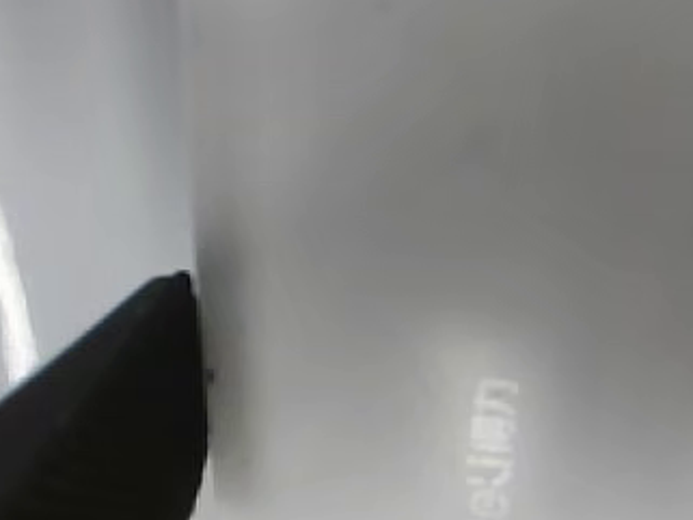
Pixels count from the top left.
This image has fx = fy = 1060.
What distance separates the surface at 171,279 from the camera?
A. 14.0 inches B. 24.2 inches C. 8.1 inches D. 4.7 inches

D

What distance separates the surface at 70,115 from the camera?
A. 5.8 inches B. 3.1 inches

A

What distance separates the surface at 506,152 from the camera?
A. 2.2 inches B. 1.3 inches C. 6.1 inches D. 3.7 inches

D

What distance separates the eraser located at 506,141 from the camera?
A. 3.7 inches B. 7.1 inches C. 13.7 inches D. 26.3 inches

A

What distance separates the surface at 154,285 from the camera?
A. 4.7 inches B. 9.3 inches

A

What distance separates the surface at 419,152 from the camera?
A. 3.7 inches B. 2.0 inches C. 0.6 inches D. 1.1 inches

A

